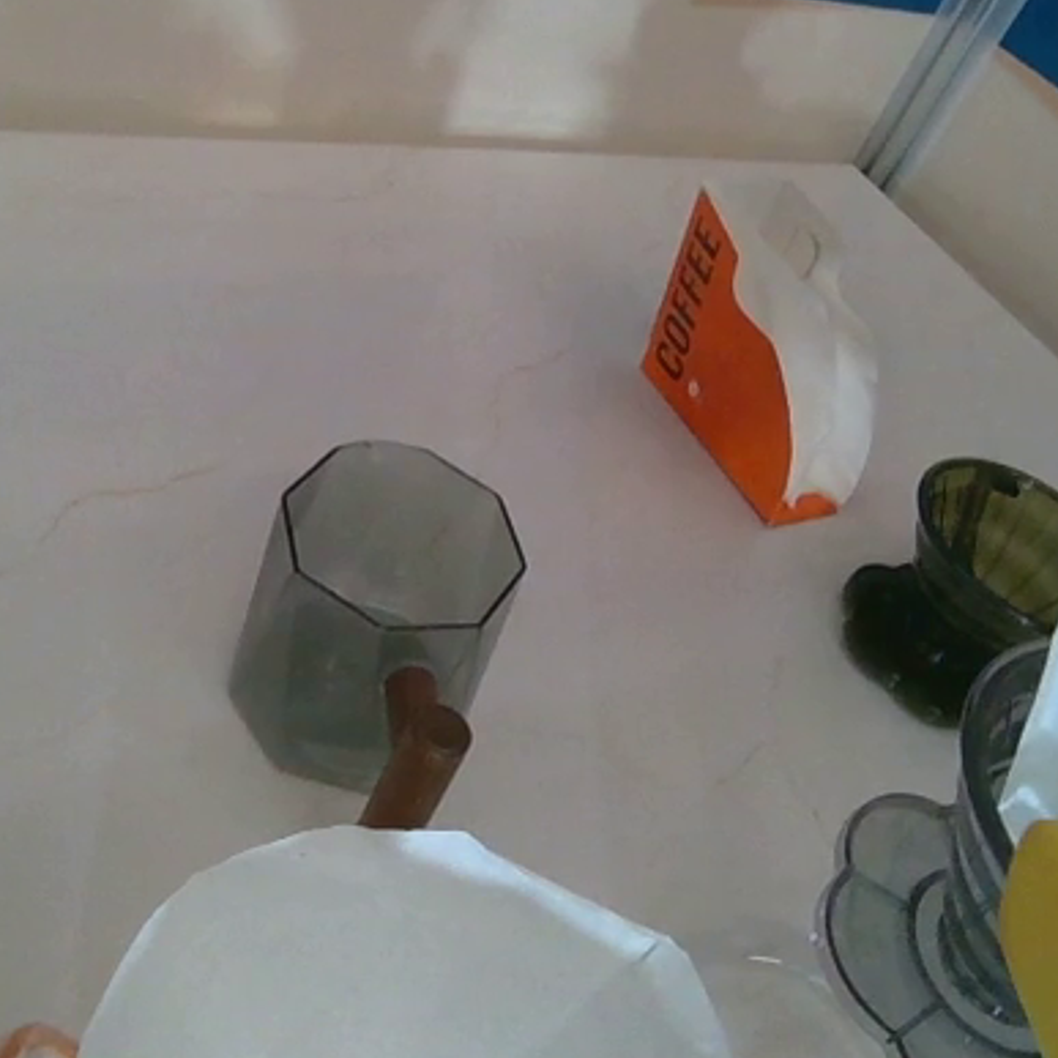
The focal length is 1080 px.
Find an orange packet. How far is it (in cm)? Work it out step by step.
Pixel: (736, 373)
Edges: (702, 183), (808, 517)
Span in the image = √((808 − 702)² + (517 − 183)²) = 350 px
Real span ≈ 18.0 cm
Distance from the camera = focal length × real span / span in the image = 1080 × 18.0 / 350 = 55.5 cm
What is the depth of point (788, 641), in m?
0.507
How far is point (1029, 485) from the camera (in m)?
0.507
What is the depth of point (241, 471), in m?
0.487
